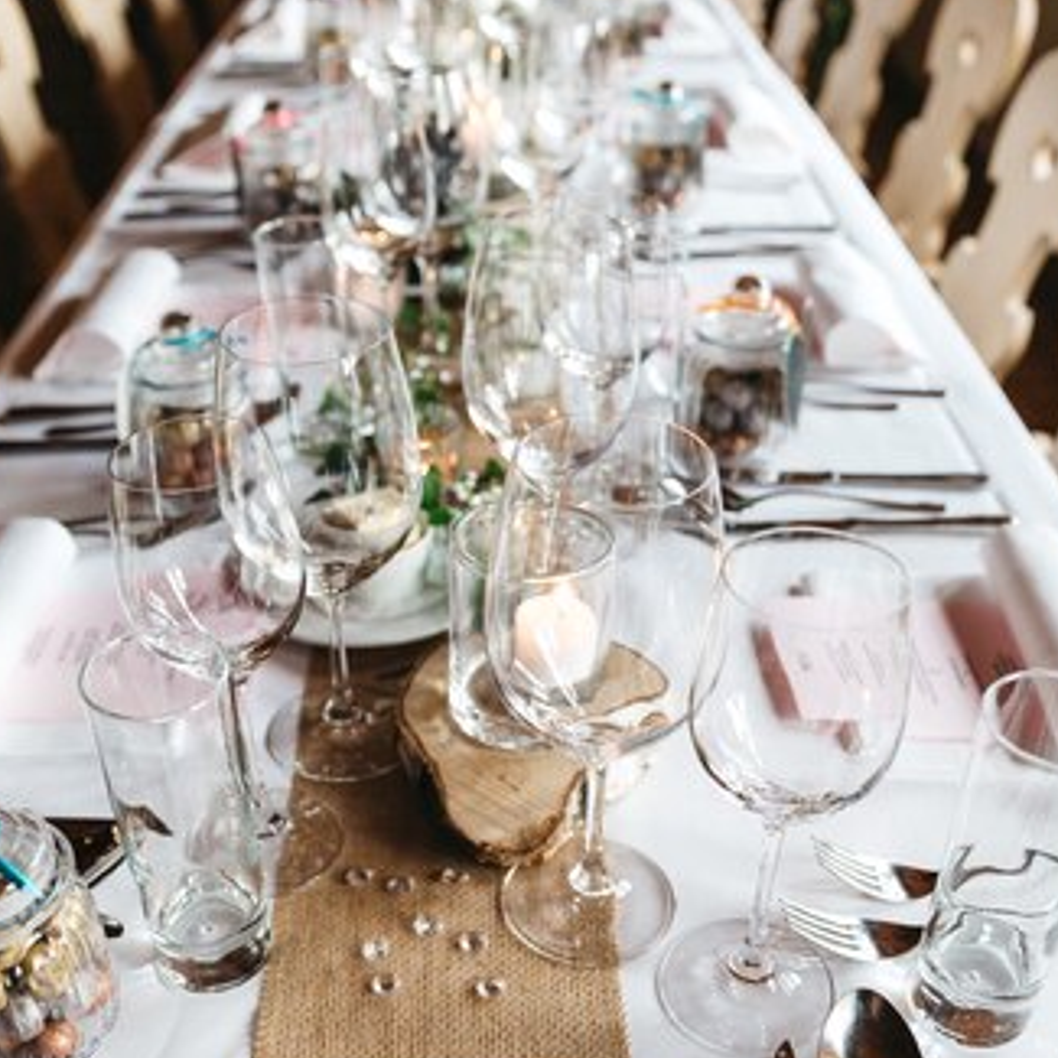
Quick one: is the wine glass near (623, 649) under 4 in wide?
1) Yes
2) No
Answer: 1) Yes
how big is the wine glass near (623, 649) lengthwise
1) 1.8 in
2) 8.4 in
3) 0.8 in
4) 3.8 in
Answer: 2) 8.4 in
